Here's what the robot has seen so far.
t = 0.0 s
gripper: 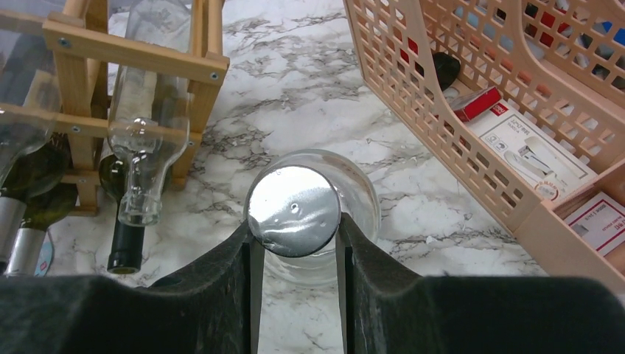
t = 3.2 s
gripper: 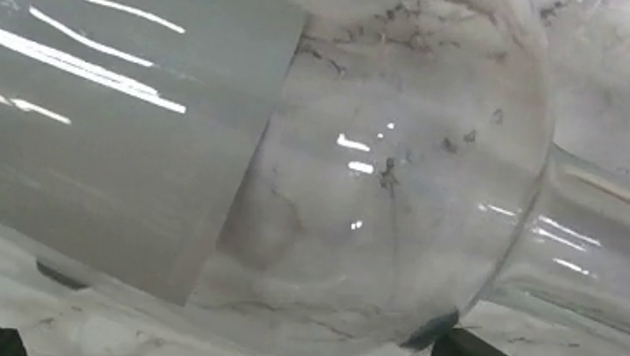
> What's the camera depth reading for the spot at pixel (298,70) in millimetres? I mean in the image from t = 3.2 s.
About 152 millimetres
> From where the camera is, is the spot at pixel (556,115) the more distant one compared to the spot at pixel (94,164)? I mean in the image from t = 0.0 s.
No
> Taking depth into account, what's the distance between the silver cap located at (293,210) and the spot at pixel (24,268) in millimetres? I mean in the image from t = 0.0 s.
About 406 millimetres
